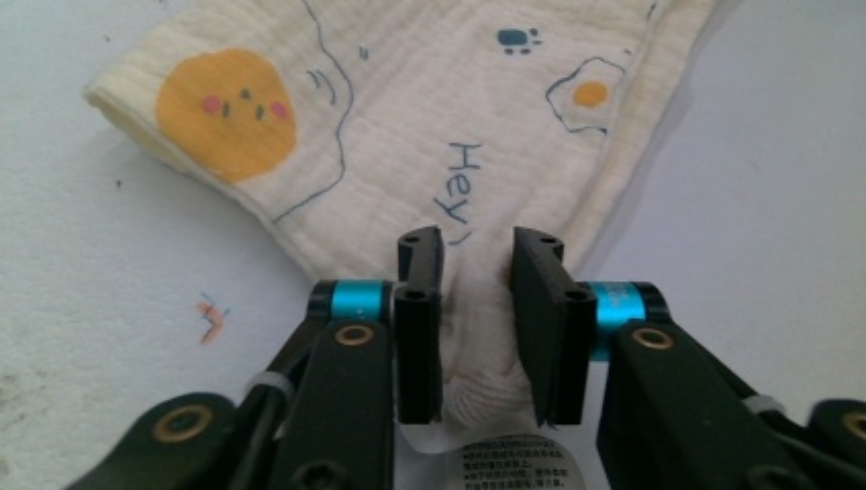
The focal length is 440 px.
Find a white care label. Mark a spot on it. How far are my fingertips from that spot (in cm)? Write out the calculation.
Where the fingertips would meet: pixel (473, 270), depth ~ 11.2 cm
White care label: pixel (515, 462), depth ~ 8.2 cm
Forward = object depth - fingertip depth = 8.2 - 11.2 = -3.0 cm
Right of the fingertips ~ 0.5 cm
Down from the fingertips ~ 3.4 cm
Total distance = sqrt(forward**2 + right**2 + down**2) = sqrt((-3.0)**2 + 0.5**2 + 3.4**2) = 4.6 cm
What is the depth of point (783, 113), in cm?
15.4
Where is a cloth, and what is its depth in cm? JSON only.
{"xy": [380, 117], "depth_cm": 12.5}
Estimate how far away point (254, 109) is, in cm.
10.6
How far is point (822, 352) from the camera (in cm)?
11.0
